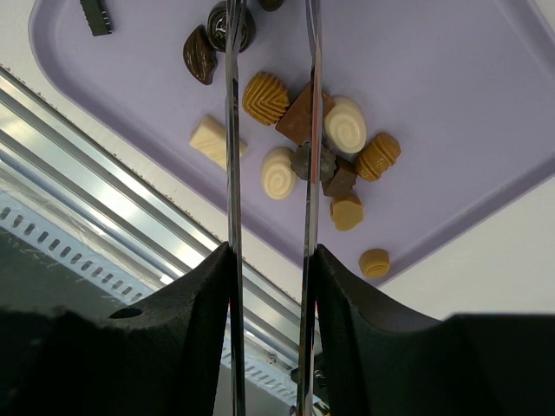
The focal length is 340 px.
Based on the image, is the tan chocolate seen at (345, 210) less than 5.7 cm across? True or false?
true
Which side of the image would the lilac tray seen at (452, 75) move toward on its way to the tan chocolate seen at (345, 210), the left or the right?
left
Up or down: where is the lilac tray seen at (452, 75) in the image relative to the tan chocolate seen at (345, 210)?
up
